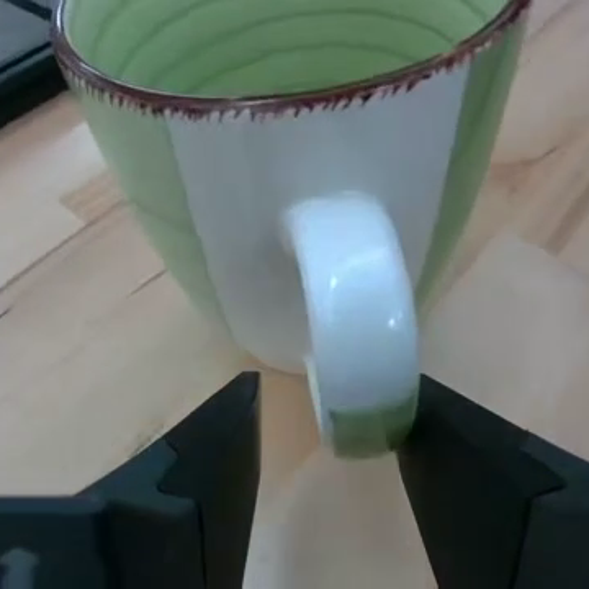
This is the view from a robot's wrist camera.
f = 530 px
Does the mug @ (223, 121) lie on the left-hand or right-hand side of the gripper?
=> left
